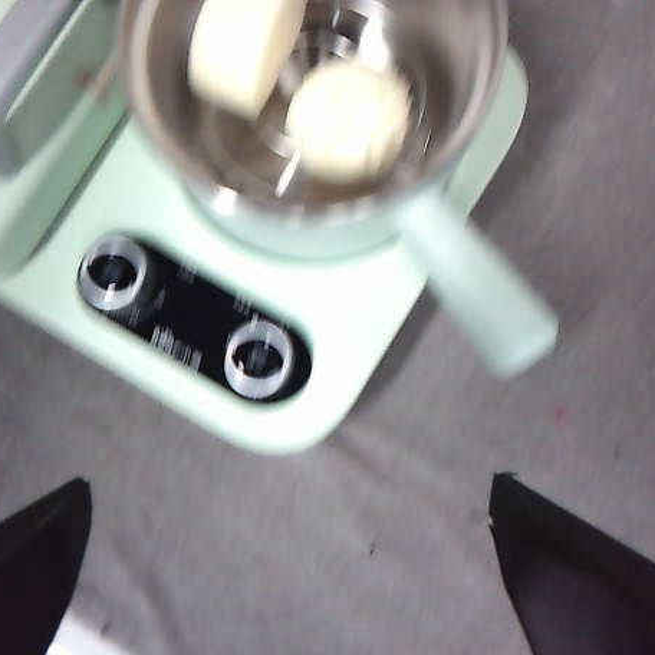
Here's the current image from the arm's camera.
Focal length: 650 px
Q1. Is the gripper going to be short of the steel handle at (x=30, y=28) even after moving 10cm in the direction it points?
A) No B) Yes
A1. B) Yes

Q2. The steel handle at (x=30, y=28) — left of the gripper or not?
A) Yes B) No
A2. A) Yes

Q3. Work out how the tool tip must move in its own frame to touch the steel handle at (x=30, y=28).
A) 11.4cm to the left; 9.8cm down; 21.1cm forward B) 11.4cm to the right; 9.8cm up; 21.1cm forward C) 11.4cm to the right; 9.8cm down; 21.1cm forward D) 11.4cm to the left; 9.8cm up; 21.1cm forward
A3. D) 11.4cm to the left; 9.8cm up; 21.1cm forward

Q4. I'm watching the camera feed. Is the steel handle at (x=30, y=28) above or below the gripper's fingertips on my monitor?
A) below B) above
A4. B) above

